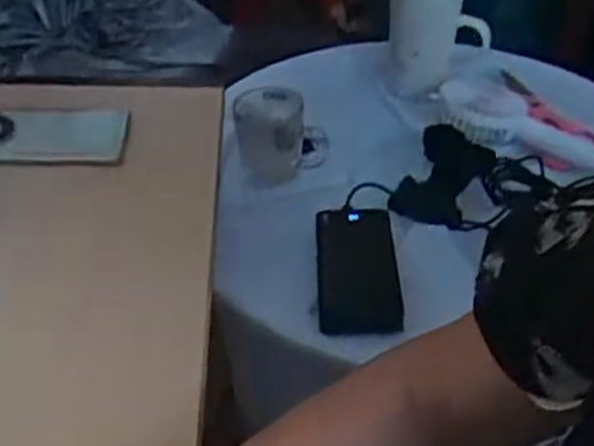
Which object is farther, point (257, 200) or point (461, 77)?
point (461, 77)

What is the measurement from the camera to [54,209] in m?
0.703

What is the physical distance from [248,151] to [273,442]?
48.2 cm

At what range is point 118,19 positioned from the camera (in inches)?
54.91

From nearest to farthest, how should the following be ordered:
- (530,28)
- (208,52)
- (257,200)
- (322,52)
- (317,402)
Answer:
(317,402), (257,200), (322,52), (208,52), (530,28)

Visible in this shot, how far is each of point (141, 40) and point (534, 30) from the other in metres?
0.874

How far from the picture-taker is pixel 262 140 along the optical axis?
2.874 feet

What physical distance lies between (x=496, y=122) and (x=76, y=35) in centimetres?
75.5

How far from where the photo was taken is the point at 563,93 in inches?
39.56

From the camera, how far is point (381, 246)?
0.805 m

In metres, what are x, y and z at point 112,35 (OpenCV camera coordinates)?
(-0.318, -0.322, 1.367)

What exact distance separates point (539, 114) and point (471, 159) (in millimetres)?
129

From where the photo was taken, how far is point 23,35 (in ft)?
4.279

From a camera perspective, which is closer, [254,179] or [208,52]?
[254,179]

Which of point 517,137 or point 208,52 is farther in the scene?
point 208,52

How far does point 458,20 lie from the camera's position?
99.5 centimetres

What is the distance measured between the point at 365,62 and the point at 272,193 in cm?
27.2

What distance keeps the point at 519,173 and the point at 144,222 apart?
406 millimetres

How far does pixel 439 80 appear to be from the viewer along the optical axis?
100.9cm

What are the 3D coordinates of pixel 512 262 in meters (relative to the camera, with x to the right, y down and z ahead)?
(0.115, 0.021, 0.425)

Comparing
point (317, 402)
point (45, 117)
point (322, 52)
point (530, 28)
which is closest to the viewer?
point (317, 402)

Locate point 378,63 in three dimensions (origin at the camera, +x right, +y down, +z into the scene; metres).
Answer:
(0.106, -0.208, 1.039)

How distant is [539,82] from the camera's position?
1011 mm
